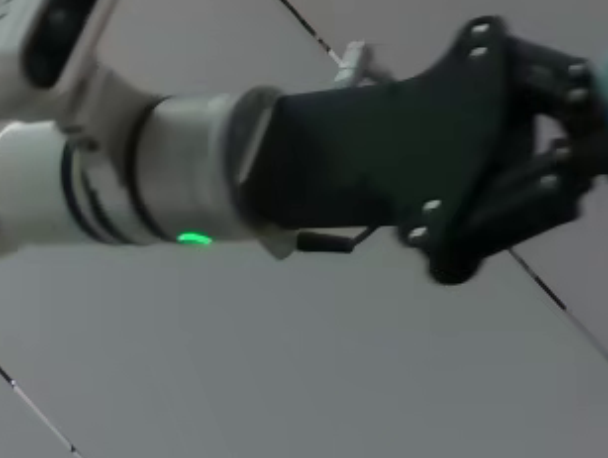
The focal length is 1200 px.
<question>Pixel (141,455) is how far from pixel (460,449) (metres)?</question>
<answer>0.277 m</answer>
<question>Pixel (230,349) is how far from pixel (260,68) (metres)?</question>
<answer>0.247 m</answer>
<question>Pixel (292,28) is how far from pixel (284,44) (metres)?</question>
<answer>0.017 m</answer>
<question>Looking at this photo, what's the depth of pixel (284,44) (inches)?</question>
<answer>41.7 in</answer>
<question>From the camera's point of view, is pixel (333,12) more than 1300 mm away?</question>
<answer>no</answer>
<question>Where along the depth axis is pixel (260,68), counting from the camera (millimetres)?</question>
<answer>1054 mm</answer>
